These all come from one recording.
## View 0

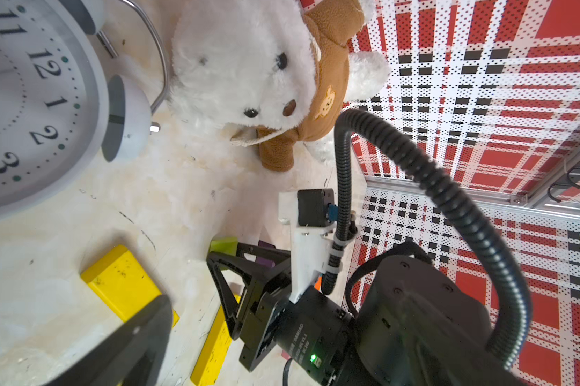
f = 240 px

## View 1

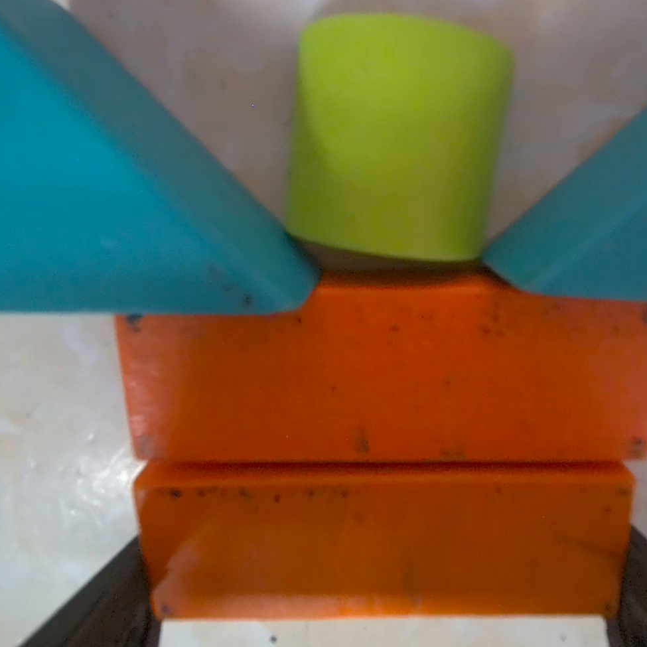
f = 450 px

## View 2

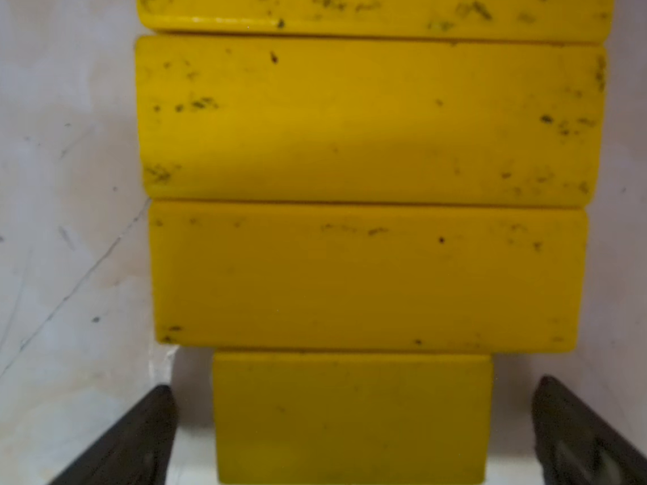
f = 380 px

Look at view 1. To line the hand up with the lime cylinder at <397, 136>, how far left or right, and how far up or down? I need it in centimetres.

0.4 cm to the right, 7.9 cm up

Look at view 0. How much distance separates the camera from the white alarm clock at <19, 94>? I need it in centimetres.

10.2 cm

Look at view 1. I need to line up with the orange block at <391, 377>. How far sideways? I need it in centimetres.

0.4 cm to the right

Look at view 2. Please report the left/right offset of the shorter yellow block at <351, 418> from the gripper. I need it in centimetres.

0.1 cm to the right

